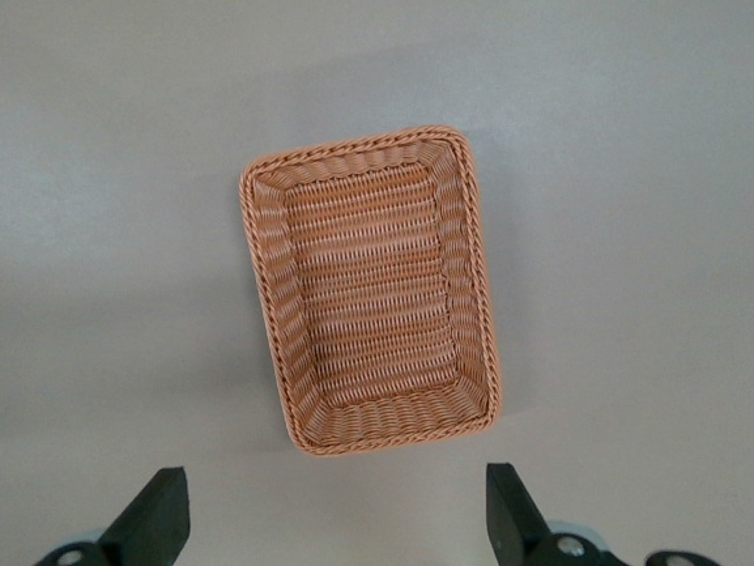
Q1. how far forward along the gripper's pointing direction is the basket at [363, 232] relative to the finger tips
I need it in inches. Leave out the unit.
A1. 17.2

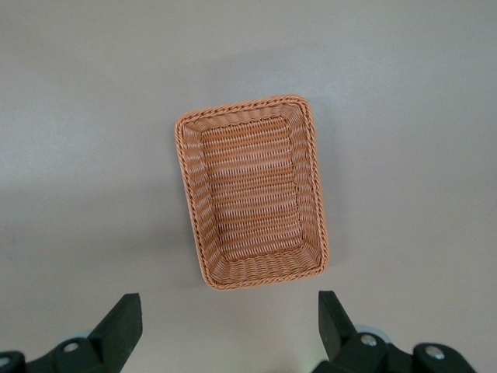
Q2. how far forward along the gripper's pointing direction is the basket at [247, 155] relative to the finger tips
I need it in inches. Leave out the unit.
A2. 17.3

